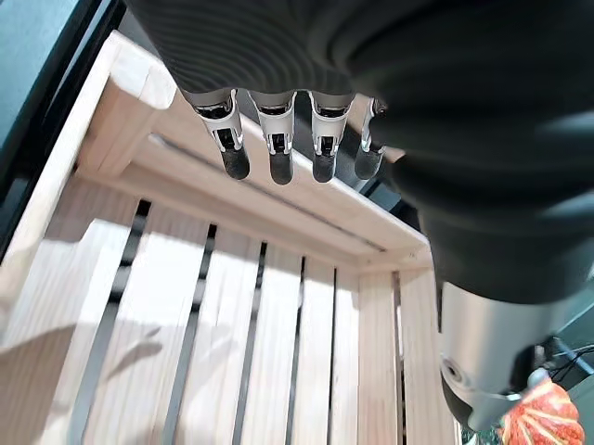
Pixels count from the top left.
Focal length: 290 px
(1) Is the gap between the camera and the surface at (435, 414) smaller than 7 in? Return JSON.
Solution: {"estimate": false}
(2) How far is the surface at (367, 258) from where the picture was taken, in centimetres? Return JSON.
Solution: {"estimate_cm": 49.7}
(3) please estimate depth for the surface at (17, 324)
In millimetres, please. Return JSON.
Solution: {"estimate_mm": 218}
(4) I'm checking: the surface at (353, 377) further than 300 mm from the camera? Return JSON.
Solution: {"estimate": true}
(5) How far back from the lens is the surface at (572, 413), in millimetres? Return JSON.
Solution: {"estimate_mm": 525}
